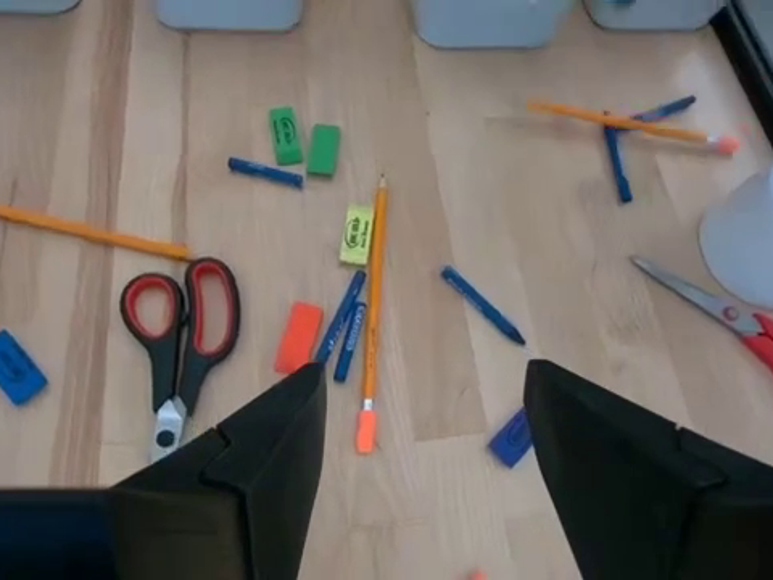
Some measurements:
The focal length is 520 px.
Operator: If the blue eraser at [10, 366] and the yellow eraser at [358, 236] got mixed up and traded places, where would the yellow eraser at [358, 236] sit relative to the blue eraser at [10, 366] afterward, left or right?
Robot: left
Operator: Suppose a camera move to centre the blue eraser at [10, 366] is too large. Which side of centre will the blue eraser at [10, 366] end up on, left or right?
Robot: right
Operator: Is the orange-red eraser at [300, 335] in the direction the gripper goes when it moves right in the camera image?
Robot: no
